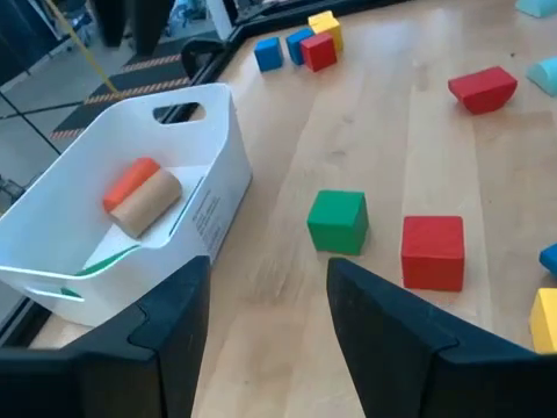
Determine if the red cube at (432, 232) sits right or left of the tan cylinder at (156, 195) in the picture.
Right

Which way sideways should the white bin at (55, 236) move so that it sits halfway across the photo horizontally?
Right

in the image, relative to the red cube at (432, 232), is the orange block at (145, 166) left or right?
Left

Say whether the orange block at (145, 166) appears up or down from the white bin at (55, 236) in the image.
Up

The red cube at (432, 232) won't move. To reach it, does the orange block at (145, 166) go up or down in the image?
Down

Thinking about the red cube at (432, 232), would the tan cylinder at (156, 195) need to go farther away from the camera or closer to the camera to end up in the same spot?
Closer

